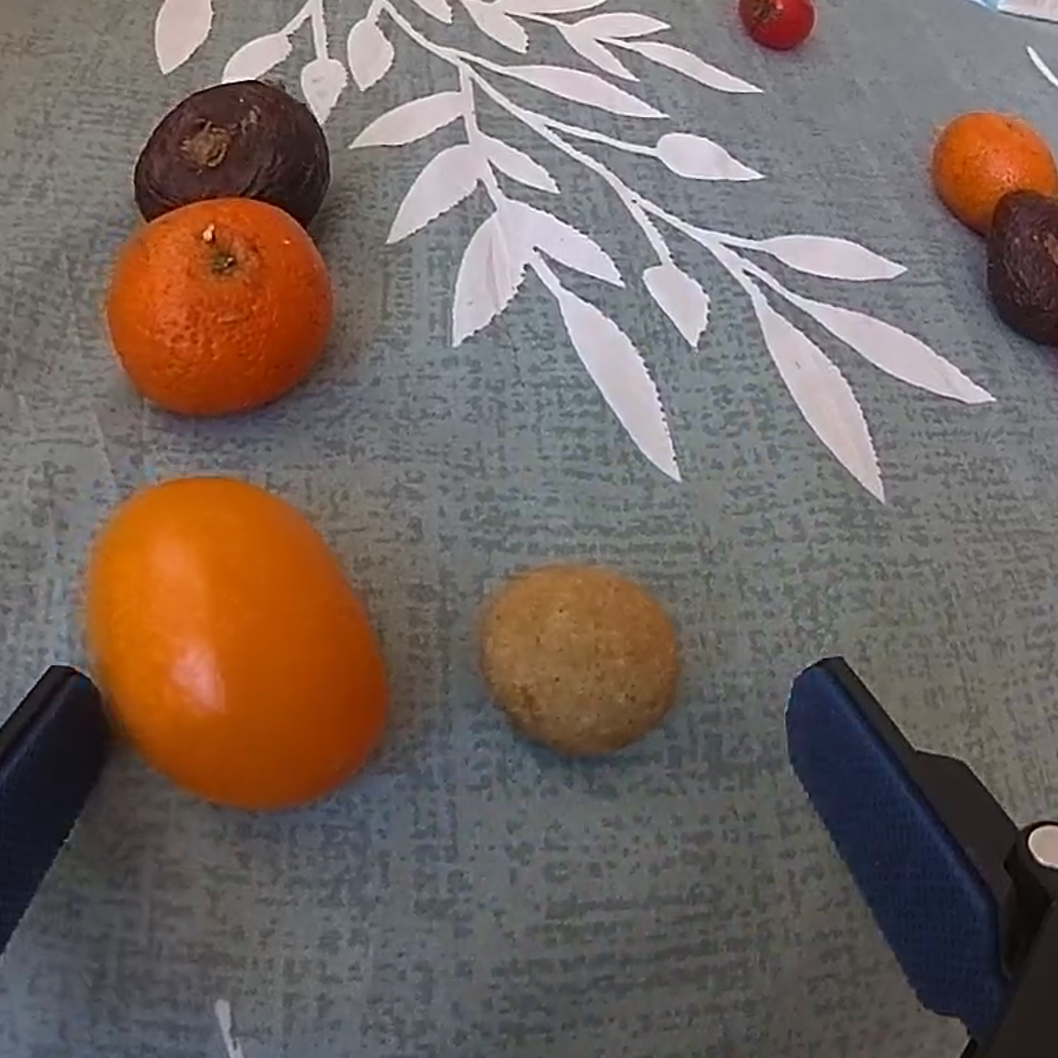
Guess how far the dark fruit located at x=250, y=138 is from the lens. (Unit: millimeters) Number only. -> 160
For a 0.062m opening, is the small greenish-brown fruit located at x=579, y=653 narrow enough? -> yes
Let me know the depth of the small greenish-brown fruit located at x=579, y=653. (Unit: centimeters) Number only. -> 10.5
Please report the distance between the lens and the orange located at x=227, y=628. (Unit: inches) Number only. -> 3.5
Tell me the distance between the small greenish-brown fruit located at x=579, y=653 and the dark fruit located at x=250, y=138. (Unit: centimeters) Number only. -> 11.7
